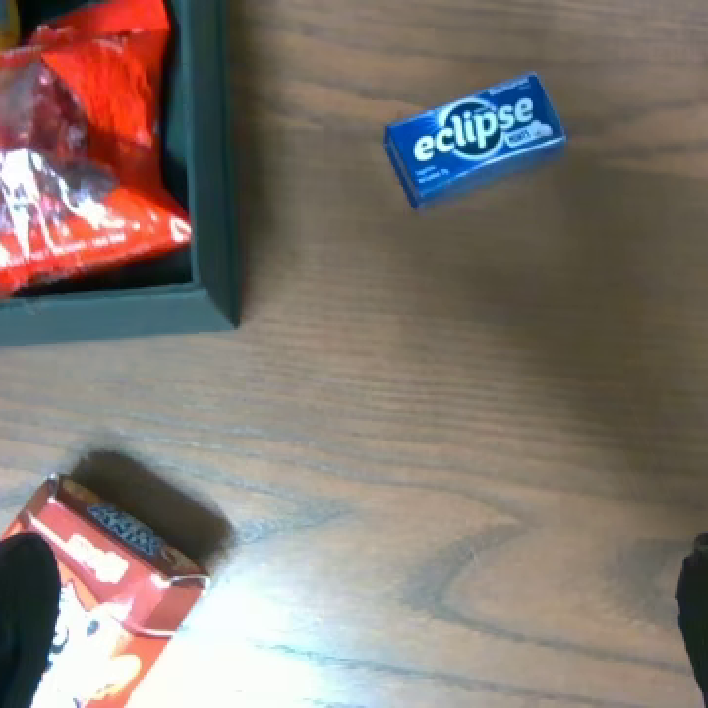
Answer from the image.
If the red snack bag located at (x=67, y=213) is moved to line up with the still gripper, must that move be to the right? Return JSON.
Answer: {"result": true}
Will the fingertips stop short of the red snack bag located at (x=67, y=213) if the gripper is pushed forward 0.26 m? Return JSON.
Answer: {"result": false}
As seen in this image, should the gripper go up or down to move away from the red snack bag located at (x=67, y=213)? Return JSON.
Answer: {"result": "down"}
